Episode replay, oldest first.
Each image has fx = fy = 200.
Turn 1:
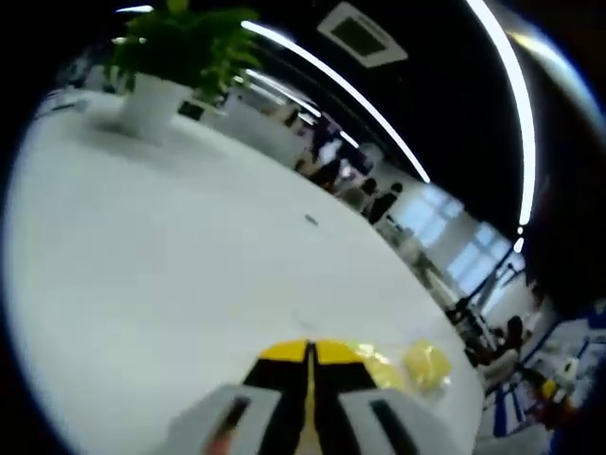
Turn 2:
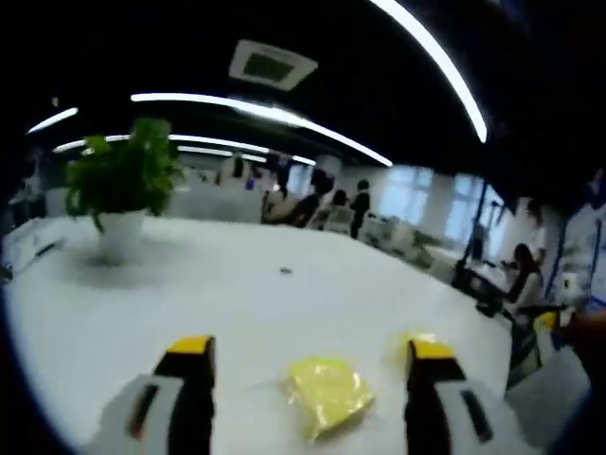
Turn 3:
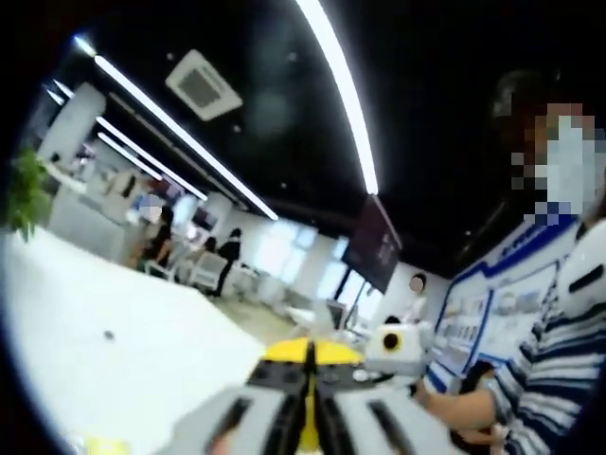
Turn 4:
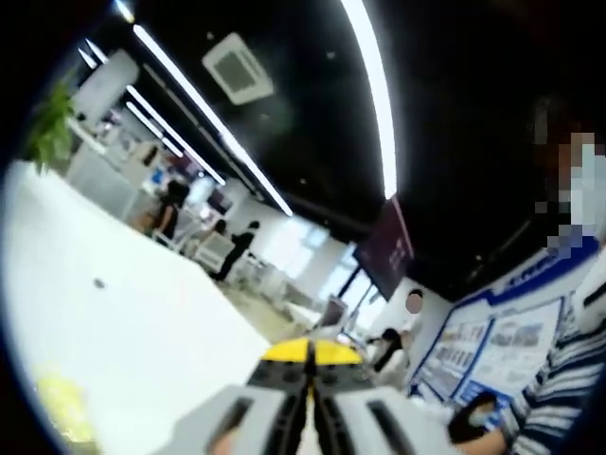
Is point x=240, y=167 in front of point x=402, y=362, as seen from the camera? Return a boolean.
False
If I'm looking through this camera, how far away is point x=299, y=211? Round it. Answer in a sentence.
Relative to the camera, point x=299, y=211 sits at a depth of 5.7 m.
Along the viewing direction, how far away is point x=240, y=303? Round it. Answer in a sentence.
Looking through the camera, point x=240, y=303 is about 3.3 m away.
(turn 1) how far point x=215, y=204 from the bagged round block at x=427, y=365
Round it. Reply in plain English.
Straight-line distance, point x=215, y=204 to the bagged round block at x=427, y=365: 0.4 m.
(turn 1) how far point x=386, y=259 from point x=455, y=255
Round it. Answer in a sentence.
Between point x=386, y=259 and point x=455, y=255, the distance is 4.1 m.
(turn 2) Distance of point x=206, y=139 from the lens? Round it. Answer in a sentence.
The photo places point x=206, y=139 at a depth of 4.2 m.
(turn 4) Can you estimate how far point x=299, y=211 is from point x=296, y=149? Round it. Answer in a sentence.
In the real scene, point x=296, y=149 and point x=299, y=211 are separated by 2.8 m, point to point.
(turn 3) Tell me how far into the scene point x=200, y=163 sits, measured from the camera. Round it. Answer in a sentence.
Point x=200, y=163 is at a depth of 4.2 m.
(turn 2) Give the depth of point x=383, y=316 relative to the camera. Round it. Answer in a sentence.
Measured from the camera, point x=383, y=316 is 0.4 m away.
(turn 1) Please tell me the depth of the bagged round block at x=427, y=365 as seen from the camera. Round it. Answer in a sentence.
Relative to the camera, the bagged round block at x=427, y=365 sits at a depth of 0.2 m.
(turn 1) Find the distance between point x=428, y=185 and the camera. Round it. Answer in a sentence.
Point x=428, y=185 appears at a camera distance of 4.5 m.
